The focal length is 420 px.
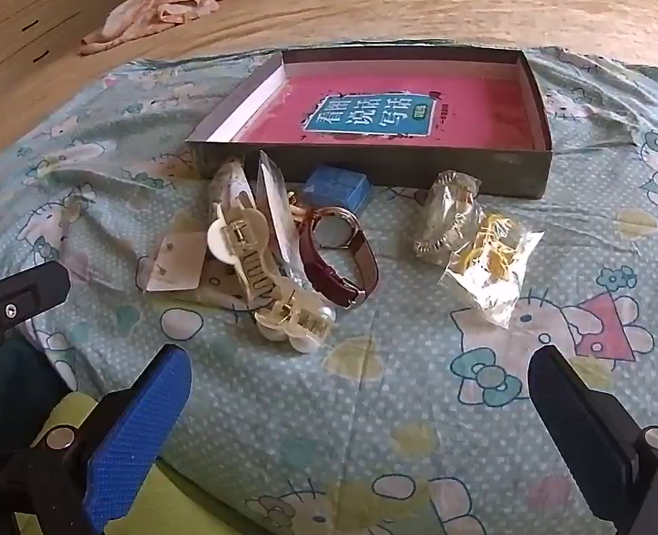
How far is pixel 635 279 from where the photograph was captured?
219mm

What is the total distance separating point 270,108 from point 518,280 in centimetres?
33.3

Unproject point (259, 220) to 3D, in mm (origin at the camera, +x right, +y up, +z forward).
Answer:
(-44, 29, 257)

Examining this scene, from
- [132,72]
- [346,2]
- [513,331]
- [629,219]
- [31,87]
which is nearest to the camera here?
[513,331]

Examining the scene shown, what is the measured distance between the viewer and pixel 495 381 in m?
0.206

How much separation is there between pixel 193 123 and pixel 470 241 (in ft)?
1.150

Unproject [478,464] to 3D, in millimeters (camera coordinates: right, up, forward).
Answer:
(73, -101, 184)

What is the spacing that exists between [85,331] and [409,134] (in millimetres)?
327

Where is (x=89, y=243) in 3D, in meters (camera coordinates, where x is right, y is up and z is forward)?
(-0.223, 0.018, 0.341)

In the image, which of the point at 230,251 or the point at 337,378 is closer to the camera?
the point at 337,378

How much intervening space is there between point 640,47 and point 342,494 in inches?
29.79

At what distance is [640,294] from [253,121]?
1.298 ft

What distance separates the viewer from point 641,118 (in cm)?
32.1

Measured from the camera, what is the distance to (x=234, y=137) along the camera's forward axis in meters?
0.409

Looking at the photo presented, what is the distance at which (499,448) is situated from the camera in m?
0.185

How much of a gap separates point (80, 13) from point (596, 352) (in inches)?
111.52

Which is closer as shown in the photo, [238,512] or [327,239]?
[238,512]

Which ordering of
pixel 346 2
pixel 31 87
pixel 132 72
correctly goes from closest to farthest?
pixel 132 72, pixel 346 2, pixel 31 87

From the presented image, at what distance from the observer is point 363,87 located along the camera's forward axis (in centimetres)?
44.3

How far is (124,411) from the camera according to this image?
3.17 inches

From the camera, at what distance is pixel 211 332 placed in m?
0.260

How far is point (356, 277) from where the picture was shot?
27.1cm

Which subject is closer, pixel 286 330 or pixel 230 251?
pixel 286 330
